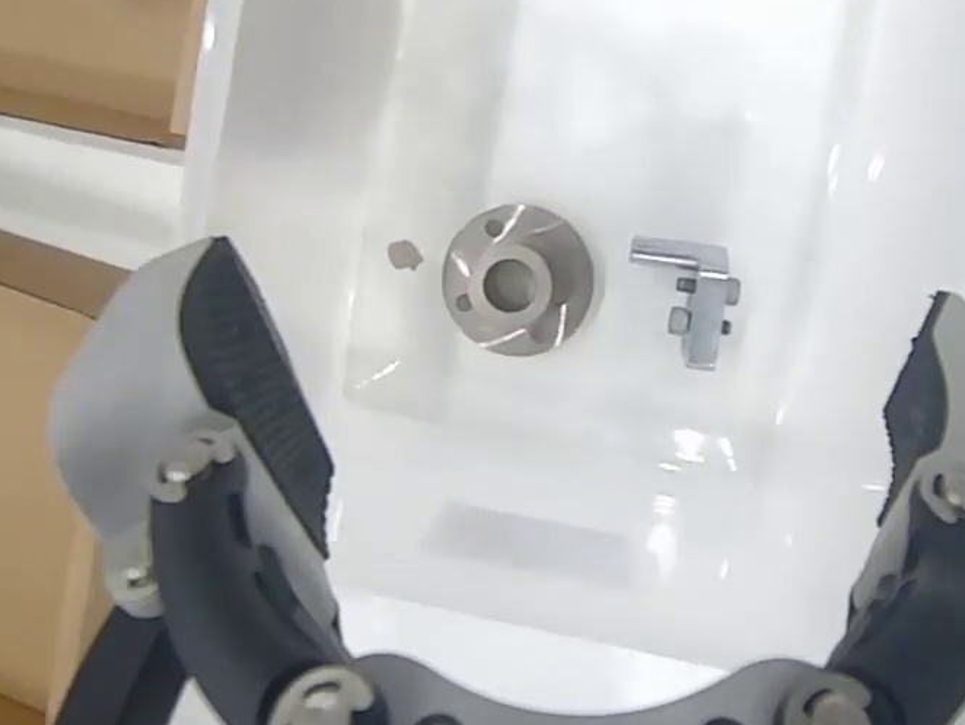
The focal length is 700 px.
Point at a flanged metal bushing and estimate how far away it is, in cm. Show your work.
Pixel: (516, 269)
Edges: (442, 280), (594, 280)
Span in pixels = 594 − 442 = 152 px
Actual span ≈ 5.4 cm
Depth = focal length × actual span ÷ span in pixels = 700 × 5.4 ÷ 152 = 24.9 cm
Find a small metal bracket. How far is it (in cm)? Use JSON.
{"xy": [710, 285], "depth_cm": 24.9}
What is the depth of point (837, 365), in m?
0.255
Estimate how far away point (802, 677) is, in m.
0.061
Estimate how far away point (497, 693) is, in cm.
27.9
